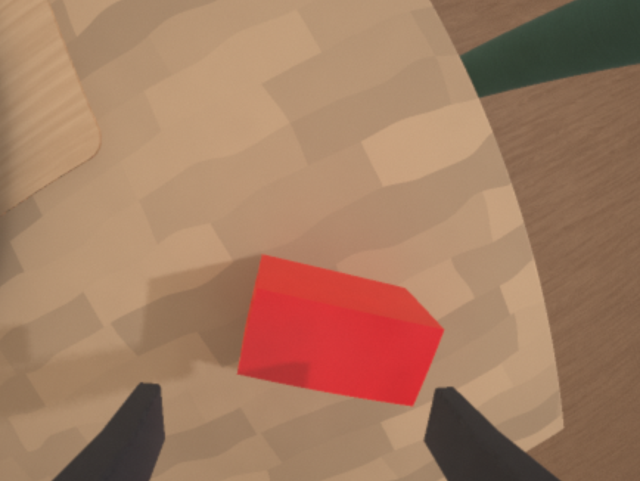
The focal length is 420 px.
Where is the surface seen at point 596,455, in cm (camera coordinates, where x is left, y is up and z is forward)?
(-130.8, -93.2, 144.4)

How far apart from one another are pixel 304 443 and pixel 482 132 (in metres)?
0.162

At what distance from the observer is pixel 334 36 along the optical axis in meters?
0.149

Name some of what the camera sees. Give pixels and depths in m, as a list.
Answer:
- block (336,334): 0.124 m

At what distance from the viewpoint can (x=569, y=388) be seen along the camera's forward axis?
52.44 inches

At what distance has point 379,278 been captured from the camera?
0.556ft

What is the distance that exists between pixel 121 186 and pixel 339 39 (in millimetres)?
104

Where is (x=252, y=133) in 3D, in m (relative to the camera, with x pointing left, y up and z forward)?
(0.025, 0.041, 0.153)

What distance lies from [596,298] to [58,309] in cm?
158.2

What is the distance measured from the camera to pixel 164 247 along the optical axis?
0.158 m

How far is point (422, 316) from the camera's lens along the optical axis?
0.136m

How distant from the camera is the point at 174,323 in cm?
16.4

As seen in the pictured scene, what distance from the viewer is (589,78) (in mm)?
1113

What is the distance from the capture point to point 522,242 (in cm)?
17.4

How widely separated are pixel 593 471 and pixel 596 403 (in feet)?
1.485
